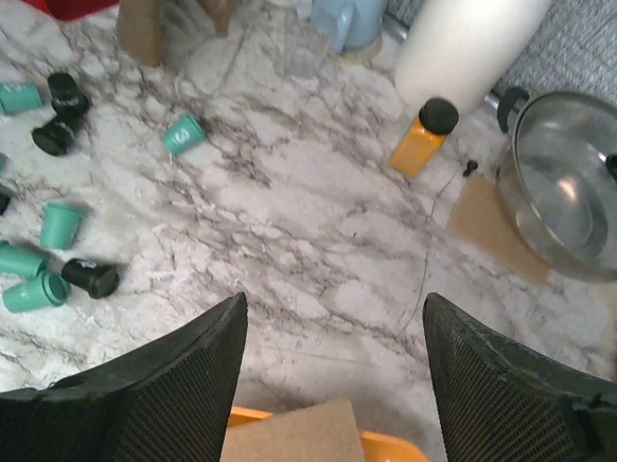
Q: Would the left-right distance between the capsules @ (x=60, y=225) and the tan card @ (x=292, y=461) start shrinking if the capsules @ (x=60, y=225) rolled toward the left of the picture?
A: no
Q: Dragging the capsules @ (x=60, y=225) to the right in the image: toward the centre or away from the centre?
A: toward the centre
